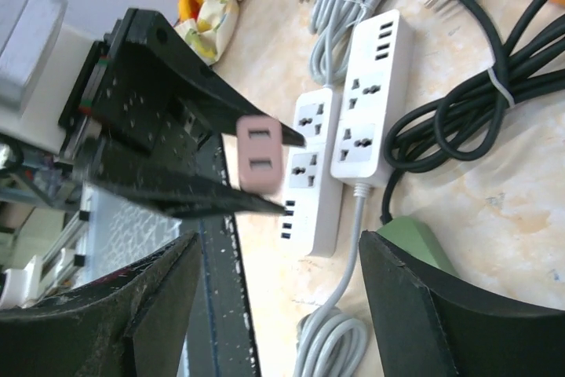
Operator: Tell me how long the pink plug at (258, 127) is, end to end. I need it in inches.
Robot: 2 inches.
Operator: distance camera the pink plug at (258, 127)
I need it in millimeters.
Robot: 198 millimeters.
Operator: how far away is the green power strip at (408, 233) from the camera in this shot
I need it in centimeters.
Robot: 24 centimeters.
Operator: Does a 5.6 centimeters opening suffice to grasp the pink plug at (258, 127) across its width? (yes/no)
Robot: Yes.
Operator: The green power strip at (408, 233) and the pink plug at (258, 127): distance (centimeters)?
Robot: 13 centimeters.
